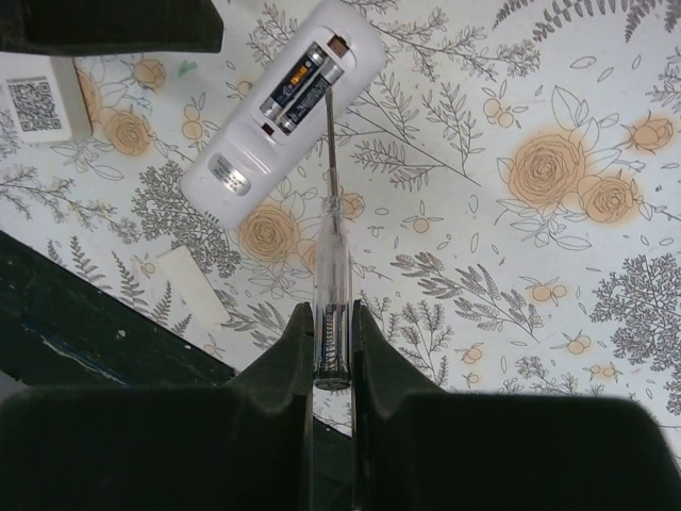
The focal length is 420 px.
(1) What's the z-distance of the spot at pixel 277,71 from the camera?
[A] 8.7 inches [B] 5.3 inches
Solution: [A] 8.7 inches
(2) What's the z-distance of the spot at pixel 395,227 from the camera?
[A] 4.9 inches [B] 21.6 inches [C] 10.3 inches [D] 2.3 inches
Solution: [C] 10.3 inches
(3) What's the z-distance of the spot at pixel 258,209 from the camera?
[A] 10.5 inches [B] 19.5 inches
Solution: [A] 10.5 inches
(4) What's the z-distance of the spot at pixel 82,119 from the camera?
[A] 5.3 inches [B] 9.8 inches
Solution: [B] 9.8 inches
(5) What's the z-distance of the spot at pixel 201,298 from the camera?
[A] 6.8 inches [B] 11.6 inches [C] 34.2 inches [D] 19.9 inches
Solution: [B] 11.6 inches
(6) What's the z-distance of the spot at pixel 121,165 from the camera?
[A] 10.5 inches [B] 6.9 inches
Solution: [A] 10.5 inches
